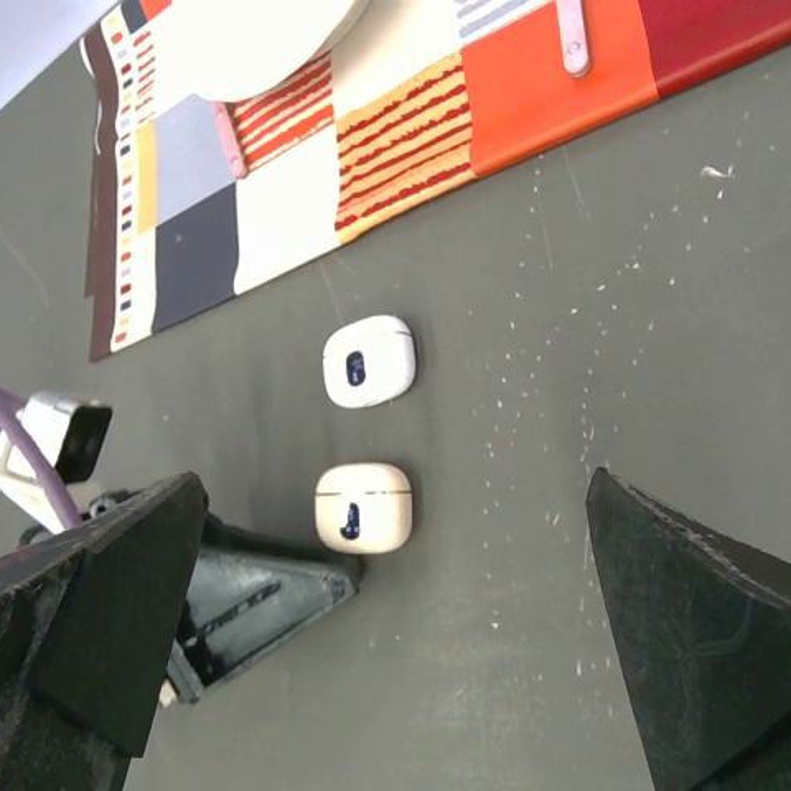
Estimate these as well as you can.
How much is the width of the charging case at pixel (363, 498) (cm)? around 5.1cm
